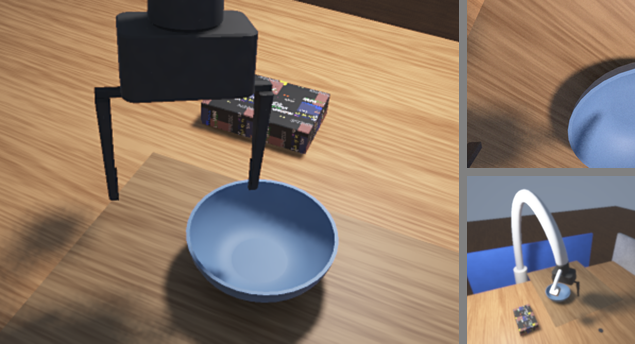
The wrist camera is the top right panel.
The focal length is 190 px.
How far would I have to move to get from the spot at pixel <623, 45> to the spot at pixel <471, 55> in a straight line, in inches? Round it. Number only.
5
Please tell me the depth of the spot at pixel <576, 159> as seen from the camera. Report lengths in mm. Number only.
249
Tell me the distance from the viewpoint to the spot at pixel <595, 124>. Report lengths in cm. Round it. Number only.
20
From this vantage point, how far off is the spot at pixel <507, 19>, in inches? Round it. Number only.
6
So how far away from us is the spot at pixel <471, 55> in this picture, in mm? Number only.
186
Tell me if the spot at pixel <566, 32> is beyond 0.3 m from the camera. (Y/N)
N
